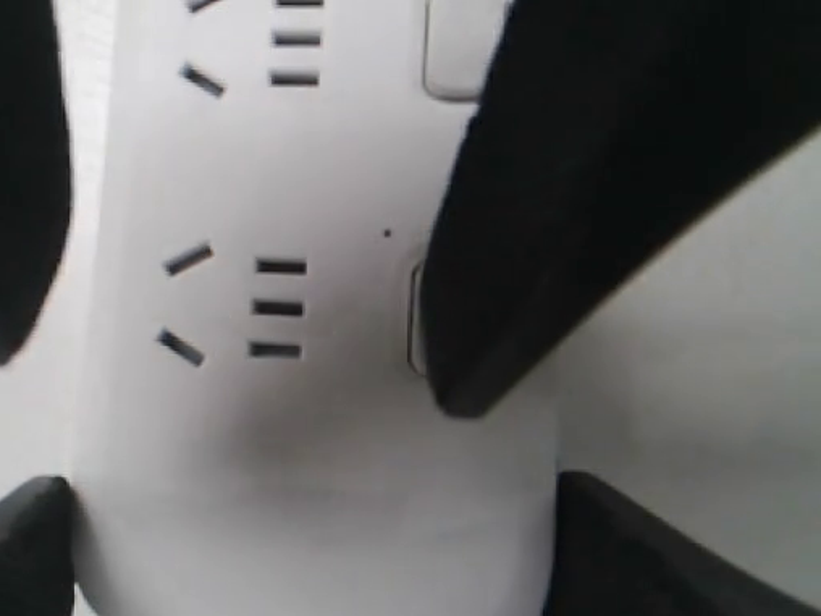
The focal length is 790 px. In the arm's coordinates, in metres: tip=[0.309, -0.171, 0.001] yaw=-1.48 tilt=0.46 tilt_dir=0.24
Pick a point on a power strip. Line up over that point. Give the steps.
Power strip: at (286, 505)
Where the gripper would land: (314, 564)
Error right in the image ≈ -0.003 m
Error up in the image ≈ 0.010 m
Image right, in the arm's axes = (cos(yaw), sin(yaw)) = (cos(-1.48), sin(-1.48)) = (0.091, -0.996)
Image up, in the arm's axes = (-sin(yaw), cos(yaw)) = (0.996, 0.091)
Move = error right * image right + error up * image up = -0.003 * (0.091, -0.996) + 0.010 * (0.996, 0.091) = (0.010, 0.004) m
Target = tip + move = (0.309, -0.171) + (0.010, 0.004) = (0.319, -0.167) m
Distance to move = sqrt(0.010^2 + 0.004^2) = 0.011 m
Lined up to begin with (within 0.02 m)? 0.011 < 0.02, so yes
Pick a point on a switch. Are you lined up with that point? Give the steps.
Switch: at (463, 31)
Where the gripper would land: (314, 564)
Error right in the image ≈ 0.022 m
Error up in the image ≈ 0.080 m
Image right, in the arm's axes = (cos(yaw), sin(yaw)) = (cos(-1.48), sin(-1.48)) = (0.091, -0.996)
Image up, in the arm's axes = (-sin(yaw), cos(yaw)) = (0.996, 0.091)
Move = error right * image right + error up * image up = 0.022 * (0.091, -0.996) + 0.080 * (0.996, 0.091) = (0.082, -0.015) m
Target = tip + move = (0.309, -0.171) + (0.082, -0.015) = (0.391, -0.186) m
Distance to move = sqrt(0.082^2 + (-0.015)^2) = 0.083 m
Lined up (within 0.02 m)? 0.083 >= 0.02, so no
